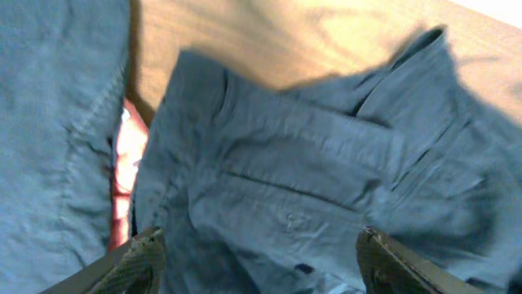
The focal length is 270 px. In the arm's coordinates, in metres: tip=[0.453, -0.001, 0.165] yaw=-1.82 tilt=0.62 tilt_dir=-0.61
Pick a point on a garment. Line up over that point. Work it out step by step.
Garment: pixel (64, 37)
Spot straight below the gripper: (220, 202)
Gap right in the image ~ -0.133 m
Gap up in the image ~ 0.136 m
Image right, in the arm's axes = (cos(yaw), sin(yaw)) = (cos(-1.82), sin(-1.82)) = (-0.247, -0.969)
Image up, in the arm's axes = (-sin(yaw), cos(yaw)) = (0.969, -0.247)
Move = gap right * image right + gap up * image up = -0.133 * (-0.247, -0.969) + 0.136 * (0.969, -0.247) = (0.165, 0.095) m
New position = tip + move = (0.453, -0.001) + (0.165, 0.095) = (0.618, 0.094) m
Length of the move = sqrt(0.165**2 + 0.095**2) = 0.190 m
Lined up already (within 0.02 m)? 0.190 >= 0.02, so no
